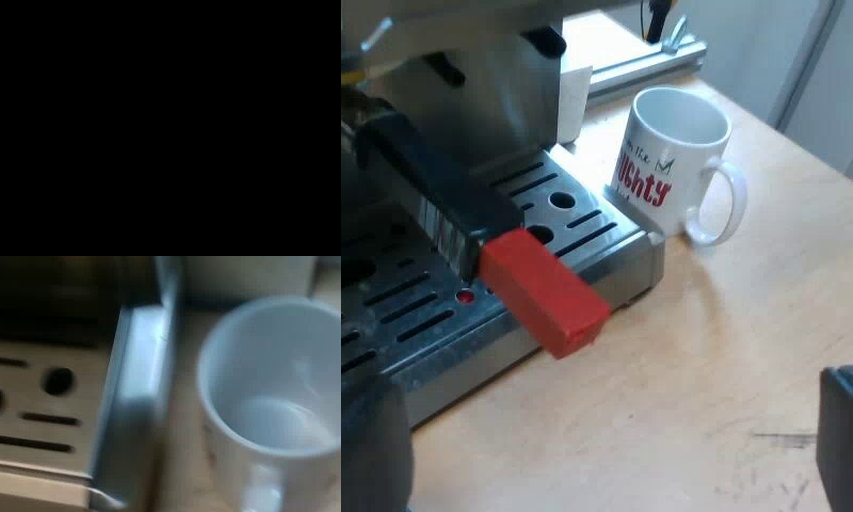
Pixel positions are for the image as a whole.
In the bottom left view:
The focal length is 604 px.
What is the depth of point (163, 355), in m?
0.345
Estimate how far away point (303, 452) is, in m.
0.263
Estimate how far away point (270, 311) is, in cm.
29.2
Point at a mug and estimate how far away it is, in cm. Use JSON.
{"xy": [289, 390], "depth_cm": 35.4}
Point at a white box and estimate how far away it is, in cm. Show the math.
Position in the image: (247, 256)
Endpoints: (185, 266), (314, 266)
Apparent span = 314 - 185 = 129 px
True span ~ 7.7 cm
Depth = focal length * true span / apparent span = 604 * 7.7 / 129 = 36.1 cm
